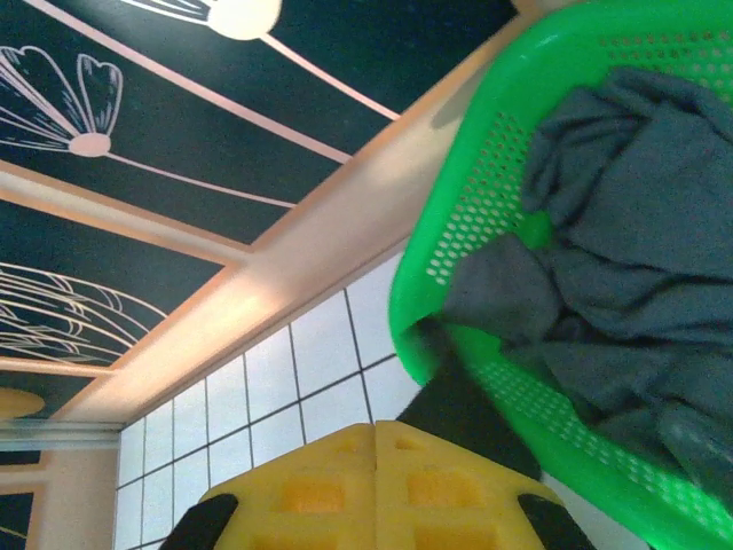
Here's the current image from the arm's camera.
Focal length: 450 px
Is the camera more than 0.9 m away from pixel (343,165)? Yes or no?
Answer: no
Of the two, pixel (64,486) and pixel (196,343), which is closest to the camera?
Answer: pixel (196,343)
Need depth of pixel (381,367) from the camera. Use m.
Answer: approximately 0.449 m
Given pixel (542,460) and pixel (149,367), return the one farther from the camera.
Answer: pixel (149,367)
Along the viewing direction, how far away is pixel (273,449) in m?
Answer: approximately 0.529 m
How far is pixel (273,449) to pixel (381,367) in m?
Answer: approximately 0.186 m
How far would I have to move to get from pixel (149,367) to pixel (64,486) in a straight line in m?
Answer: approximately 0.331 m
